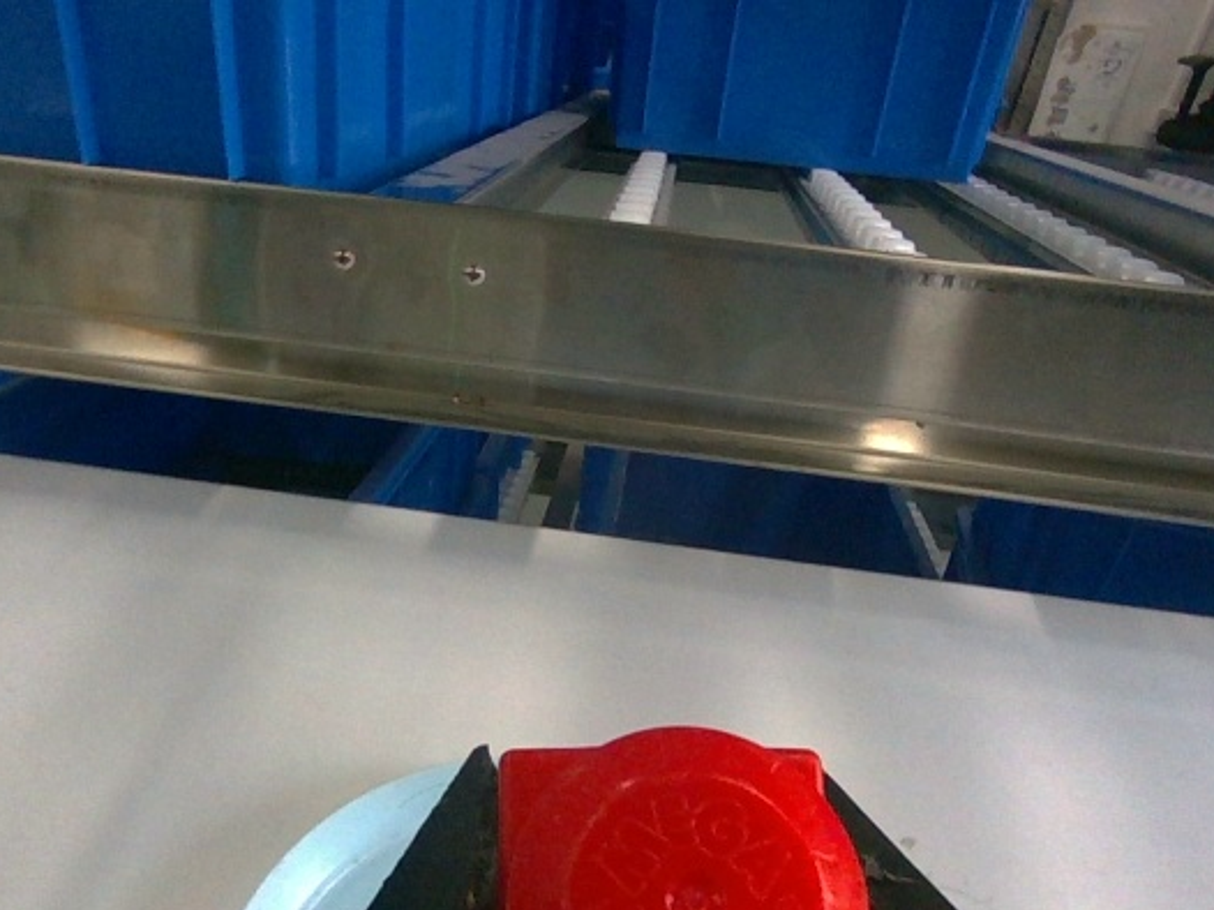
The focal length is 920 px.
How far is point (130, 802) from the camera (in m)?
0.361
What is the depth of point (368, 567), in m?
0.475
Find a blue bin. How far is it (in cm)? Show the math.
Position in the image: (857, 86)
Opposite edges: (615, 90), (1000, 90)
Size in pixels = 1000 - 615 = 385 px
Physical size ~ 32.5 cm
Depth = focal length * physical size / size in pixels = 920 * 32.5 / 385 = 77.7 cm
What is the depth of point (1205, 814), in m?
0.392
